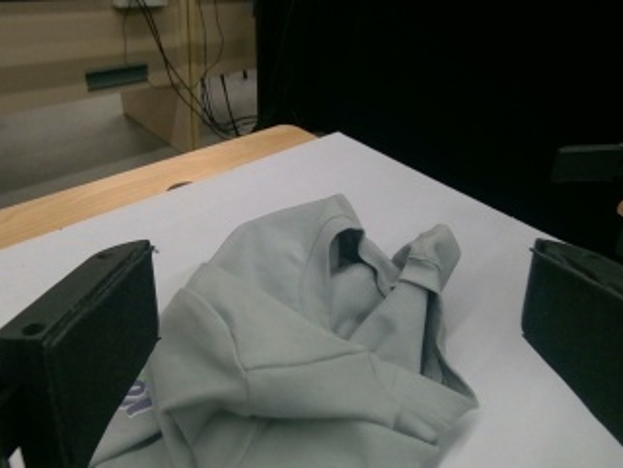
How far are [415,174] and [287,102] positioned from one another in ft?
2.601

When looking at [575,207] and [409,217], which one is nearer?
[409,217]

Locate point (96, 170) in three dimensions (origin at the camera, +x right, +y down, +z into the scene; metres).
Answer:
(-0.814, -0.240, 1.560)

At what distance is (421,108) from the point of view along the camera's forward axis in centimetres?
94.6

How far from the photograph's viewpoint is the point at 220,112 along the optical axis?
2006mm

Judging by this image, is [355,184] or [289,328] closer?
[289,328]

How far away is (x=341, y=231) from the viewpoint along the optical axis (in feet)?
0.982

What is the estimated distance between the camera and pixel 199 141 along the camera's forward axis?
5.578 feet

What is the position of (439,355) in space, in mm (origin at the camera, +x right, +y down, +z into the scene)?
(84, 80, 281)

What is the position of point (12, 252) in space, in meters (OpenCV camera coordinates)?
(-0.259, 0.016, 0.353)

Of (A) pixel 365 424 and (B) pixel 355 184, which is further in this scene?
(B) pixel 355 184

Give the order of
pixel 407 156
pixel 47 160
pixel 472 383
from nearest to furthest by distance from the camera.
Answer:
1. pixel 472 383
2. pixel 407 156
3. pixel 47 160

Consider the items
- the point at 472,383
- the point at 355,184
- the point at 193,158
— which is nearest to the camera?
the point at 472,383

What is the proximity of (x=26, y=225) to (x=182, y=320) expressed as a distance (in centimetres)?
28.6

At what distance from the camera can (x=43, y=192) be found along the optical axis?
141.1 cm

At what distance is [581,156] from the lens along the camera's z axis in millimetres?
299

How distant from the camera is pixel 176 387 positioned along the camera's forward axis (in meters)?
0.223

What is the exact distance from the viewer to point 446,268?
292mm

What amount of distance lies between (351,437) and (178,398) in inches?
3.74

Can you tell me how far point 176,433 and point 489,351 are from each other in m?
0.235

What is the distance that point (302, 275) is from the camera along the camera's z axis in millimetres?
288

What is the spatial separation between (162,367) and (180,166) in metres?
0.358

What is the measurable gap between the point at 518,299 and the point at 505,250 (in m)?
0.073
